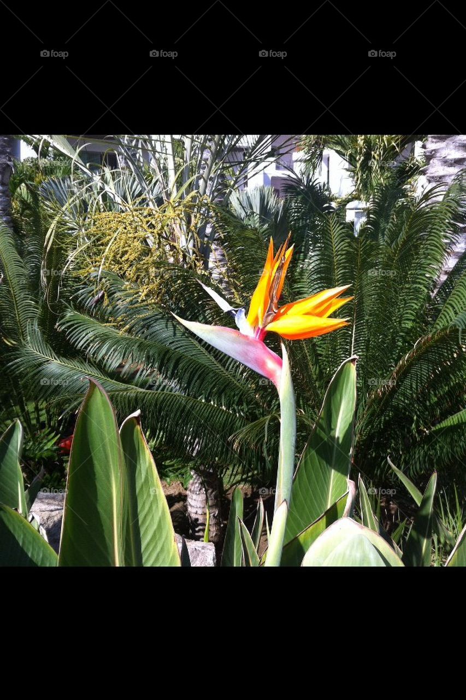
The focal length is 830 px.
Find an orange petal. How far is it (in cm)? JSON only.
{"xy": [261, 289], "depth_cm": 102.3}
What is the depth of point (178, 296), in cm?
145.4
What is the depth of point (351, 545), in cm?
93.6
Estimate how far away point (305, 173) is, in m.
1.451
